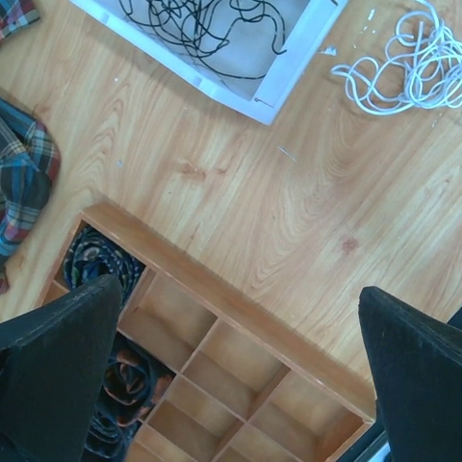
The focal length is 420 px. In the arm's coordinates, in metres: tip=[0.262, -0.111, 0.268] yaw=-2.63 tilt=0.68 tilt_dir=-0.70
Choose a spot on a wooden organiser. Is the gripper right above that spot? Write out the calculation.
Wooden organiser: at (262, 403)
Spot straight below the gripper: (318, 193)
Gap right in the image ≈ -0.041 m
Gap up in the image ≈ -0.211 m
Image right, in the arm's axes = (cos(yaw), sin(yaw)) = (cos(-2.63), sin(-2.63)) = (-0.872, -0.490)
Image up, in the arm's axes = (-sin(yaw), cos(yaw)) = (0.490, -0.872)
Move = gap right · image right + gap up · image up = -0.041 · (-0.872, -0.490) + (-0.211) · (0.490, -0.872) = (-0.068, 0.204) m
Target = tip + move = (0.262, -0.111) + (-0.068, 0.204) = (0.194, 0.093) m
Distance to move = √((-0.068)² + 0.204²) = 0.215 m
Lined up (within 0.02 m)? 0.215 ≥ 0.02, so no
